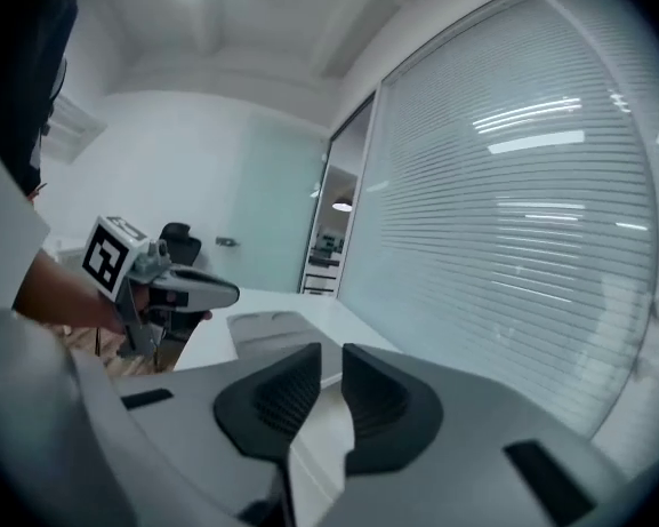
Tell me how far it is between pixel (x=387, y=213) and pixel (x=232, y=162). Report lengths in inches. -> approx 63.2in
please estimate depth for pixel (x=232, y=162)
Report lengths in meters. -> It's 1.426m away.
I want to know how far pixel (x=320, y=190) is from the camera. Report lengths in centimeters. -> I'd say 179.0cm.
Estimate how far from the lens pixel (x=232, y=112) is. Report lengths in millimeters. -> Somewhere near 1318mm.
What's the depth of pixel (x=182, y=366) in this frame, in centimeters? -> The camera is 25.6cm from pixel (x=182, y=366).
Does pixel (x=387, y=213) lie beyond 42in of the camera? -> no
